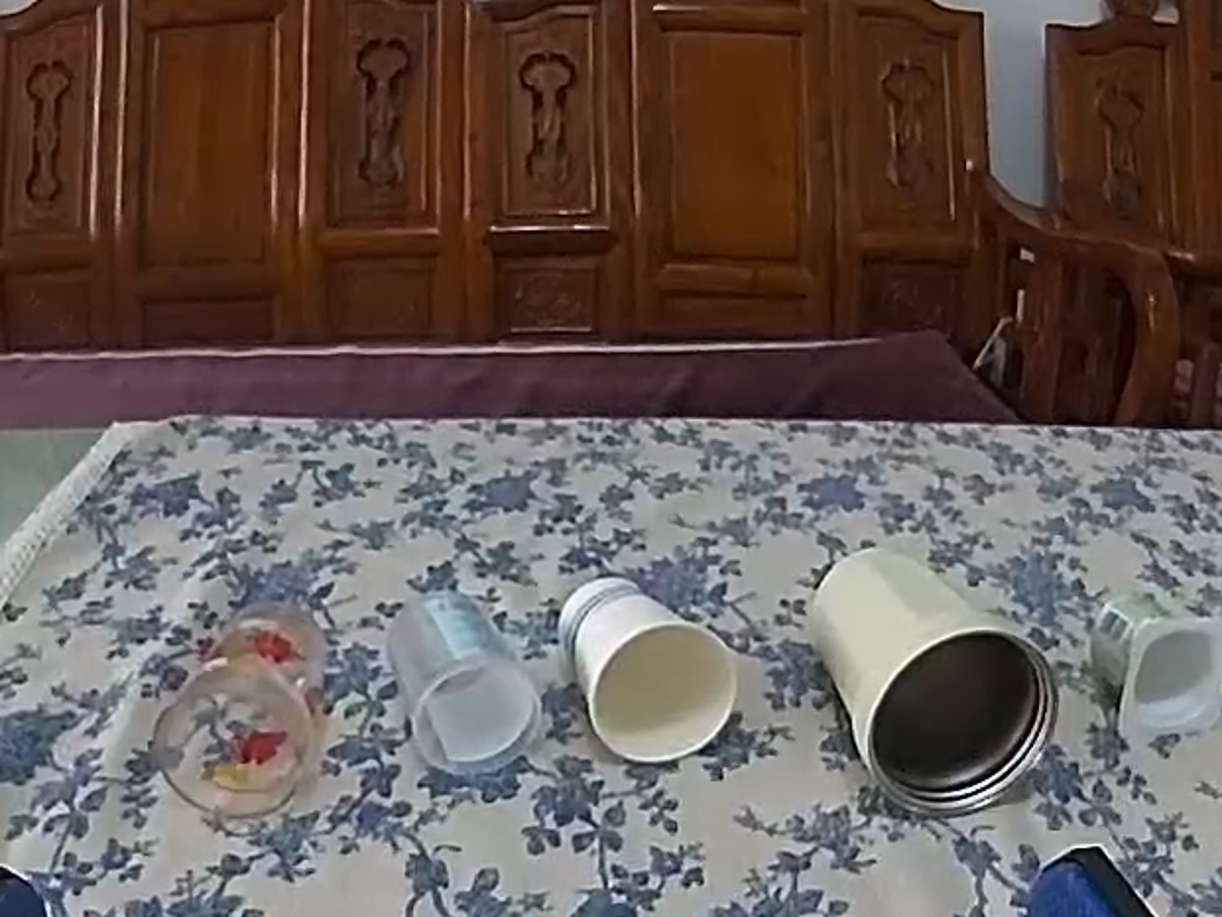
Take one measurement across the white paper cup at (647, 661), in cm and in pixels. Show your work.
Real size: about 6.7 cm
Opposite edges: (599, 741), (676, 615)
Size in pixels = sqrt((676 - 599)^2 + (741 - 615)^2) = 148 px
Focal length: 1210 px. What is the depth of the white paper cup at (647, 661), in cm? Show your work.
Distance from the camera = focal length * real size / size in pixels = 1210 * 6.7 / 148 = 54.8 cm
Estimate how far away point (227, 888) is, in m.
0.478
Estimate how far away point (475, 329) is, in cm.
160.1
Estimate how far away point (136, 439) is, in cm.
93.7
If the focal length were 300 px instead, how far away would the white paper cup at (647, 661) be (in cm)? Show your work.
Distance from the camera = focal length * real size / size in pixels = 300 * 6.7 / 148 = 13.6 cm
